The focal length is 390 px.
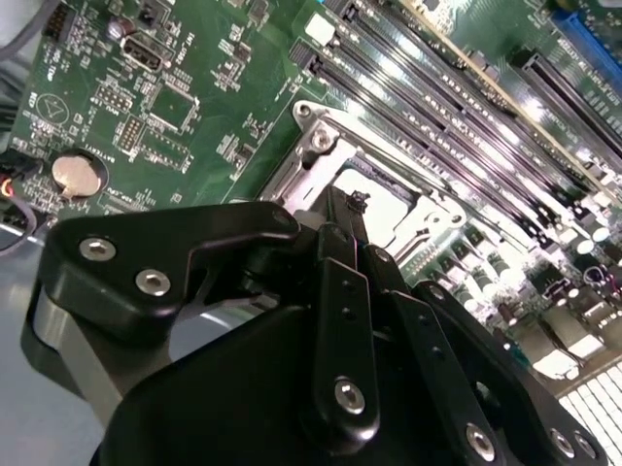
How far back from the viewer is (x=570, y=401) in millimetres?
216

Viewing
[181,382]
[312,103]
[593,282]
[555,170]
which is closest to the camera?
[181,382]

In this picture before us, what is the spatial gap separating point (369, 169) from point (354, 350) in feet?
0.38

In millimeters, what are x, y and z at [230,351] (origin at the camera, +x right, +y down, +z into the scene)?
(-14, 22, 70)

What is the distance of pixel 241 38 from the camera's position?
0.14m

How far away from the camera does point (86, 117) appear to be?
159 mm

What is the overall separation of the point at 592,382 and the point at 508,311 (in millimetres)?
56

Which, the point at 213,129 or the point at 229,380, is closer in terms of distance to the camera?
the point at 229,380

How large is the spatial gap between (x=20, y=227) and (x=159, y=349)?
149 millimetres

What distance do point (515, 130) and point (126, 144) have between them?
170 mm

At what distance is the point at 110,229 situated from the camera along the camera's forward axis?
3.05 inches

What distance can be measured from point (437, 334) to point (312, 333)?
0.03m

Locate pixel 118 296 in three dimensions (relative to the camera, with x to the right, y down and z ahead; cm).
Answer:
(-3.3, 1.1, 6.6)

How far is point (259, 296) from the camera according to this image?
108 millimetres

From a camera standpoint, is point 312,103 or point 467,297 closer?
point 312,103

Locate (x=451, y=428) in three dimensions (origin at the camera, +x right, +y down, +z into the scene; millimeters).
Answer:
(24, 34, 65)

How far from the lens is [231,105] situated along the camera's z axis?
159mm

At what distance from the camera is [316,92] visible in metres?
0.16

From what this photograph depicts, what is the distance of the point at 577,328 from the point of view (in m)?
0.21

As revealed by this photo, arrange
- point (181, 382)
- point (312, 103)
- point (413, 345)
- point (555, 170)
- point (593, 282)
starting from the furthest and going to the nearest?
point (593, 282) > point (555, 170) > point (312, 103) > point (413, 345) > point (181, 382)

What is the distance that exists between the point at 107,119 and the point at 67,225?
0.10m

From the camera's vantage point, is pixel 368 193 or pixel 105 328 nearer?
pixel 105 328

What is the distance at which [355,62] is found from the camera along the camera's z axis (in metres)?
0.15
